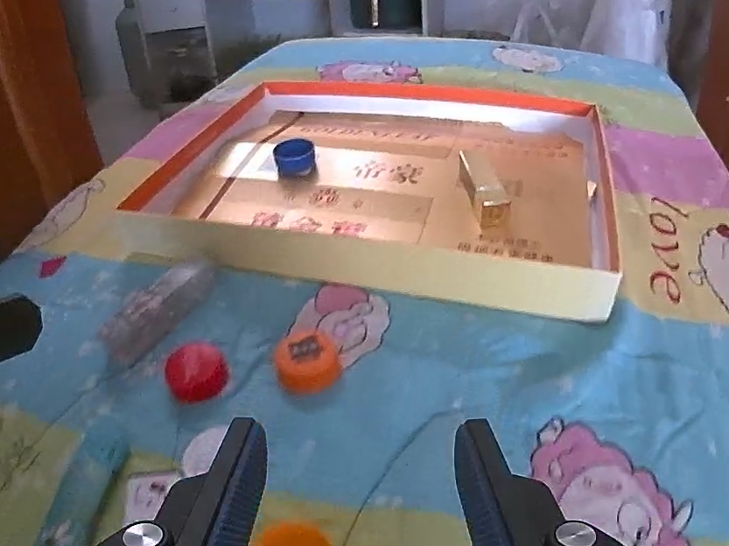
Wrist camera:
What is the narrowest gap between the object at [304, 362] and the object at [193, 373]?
2.4 cm.
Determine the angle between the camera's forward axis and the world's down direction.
51°.
